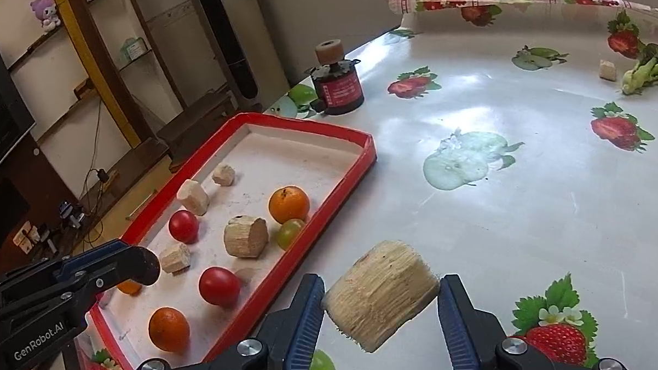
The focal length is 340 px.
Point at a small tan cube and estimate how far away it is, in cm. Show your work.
Position in the image: (247, 235)
Edges: (246, 215), (246, 258)
Span in the image = 258 - 215 = 43 px
Physical span ≈ 3.5 cm
Depth = focal length * physical span / span in the image = 340 * 3.5 / 43 = 27.7 cm
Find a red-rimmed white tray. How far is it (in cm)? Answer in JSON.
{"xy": [271, 154], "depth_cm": 37.1}
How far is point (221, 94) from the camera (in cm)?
146.7
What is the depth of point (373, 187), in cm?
30.8
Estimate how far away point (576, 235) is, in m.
0.22
